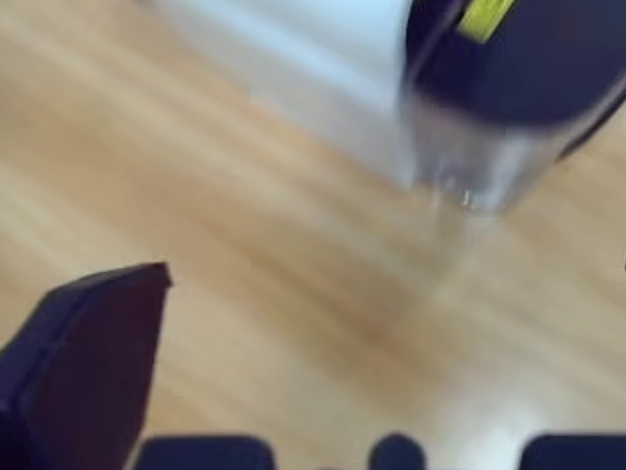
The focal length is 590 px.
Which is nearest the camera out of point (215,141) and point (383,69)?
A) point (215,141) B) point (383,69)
B
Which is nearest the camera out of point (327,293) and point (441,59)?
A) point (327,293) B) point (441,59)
B
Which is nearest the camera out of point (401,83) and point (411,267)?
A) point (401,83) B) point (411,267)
A
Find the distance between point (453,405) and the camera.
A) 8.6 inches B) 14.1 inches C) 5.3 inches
B
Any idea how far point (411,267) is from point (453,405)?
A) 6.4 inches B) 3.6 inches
B
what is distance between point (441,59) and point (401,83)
0.7 inches
